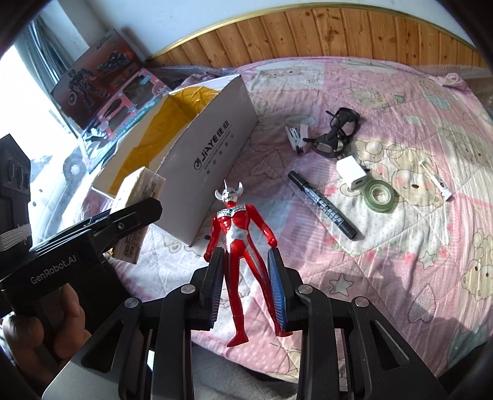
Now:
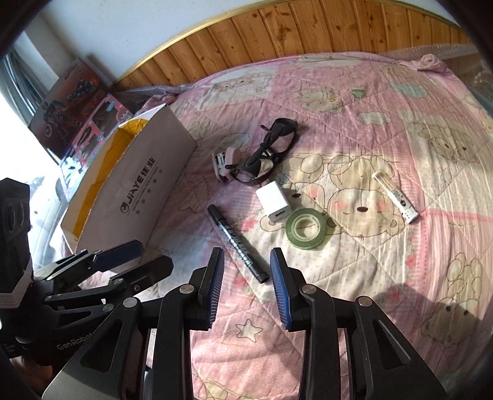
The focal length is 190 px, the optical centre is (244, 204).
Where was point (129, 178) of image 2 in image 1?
[205, 134]
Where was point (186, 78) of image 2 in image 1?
[229, 62]
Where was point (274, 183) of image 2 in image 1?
[352, 157]
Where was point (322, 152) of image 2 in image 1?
[380, 140]
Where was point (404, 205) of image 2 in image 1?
[443, 186]
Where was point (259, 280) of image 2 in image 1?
[350, 237]
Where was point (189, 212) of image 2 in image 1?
[264, 177]
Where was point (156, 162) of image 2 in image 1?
[229, 126]
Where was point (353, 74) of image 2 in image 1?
[392, 81]
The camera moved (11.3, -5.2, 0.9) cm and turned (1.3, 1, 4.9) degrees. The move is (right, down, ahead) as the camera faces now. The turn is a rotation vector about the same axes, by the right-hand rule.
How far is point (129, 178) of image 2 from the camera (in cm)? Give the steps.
Match in image 1: (205, 134)
Lens distortion: too large to triangulate
Estimated depth ≈ 26.2 cm
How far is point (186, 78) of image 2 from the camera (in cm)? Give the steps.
Match in image 1: (229, 62)
Lens distortion: too large to triangulate
Estimated depth ≈ 62.0 cm
